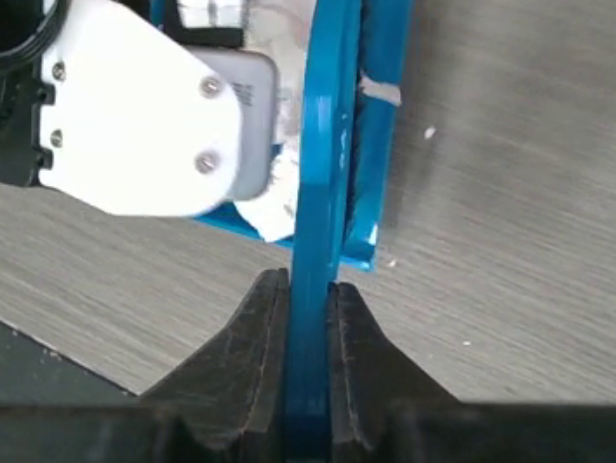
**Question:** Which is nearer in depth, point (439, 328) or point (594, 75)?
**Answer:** Point (594, 75) is closer to the camera.

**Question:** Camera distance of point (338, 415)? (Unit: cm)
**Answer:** I'd say 7.9 cm.

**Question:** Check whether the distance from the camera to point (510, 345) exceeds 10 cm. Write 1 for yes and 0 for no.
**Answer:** 1

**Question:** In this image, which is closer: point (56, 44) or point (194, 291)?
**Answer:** That would be point (56, 44).

